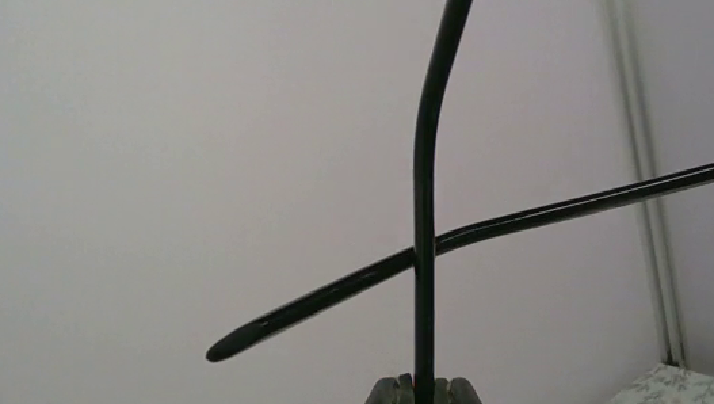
Operator: Quick one: depth of the surface at (392, 122) in cm?
Robot: 62.7 cm
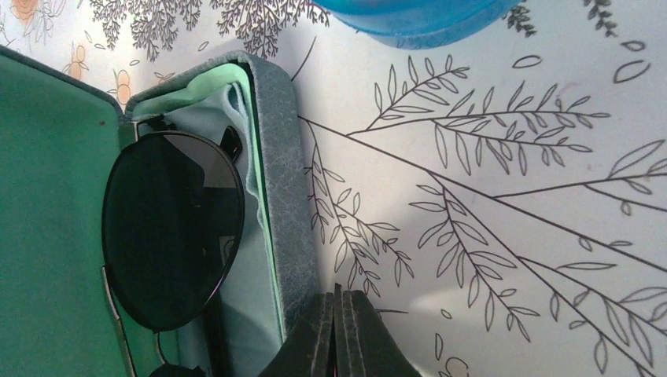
Operator: Quick one: depth of the surface at (201, 239) in cm?
Robot: 10.3 cm
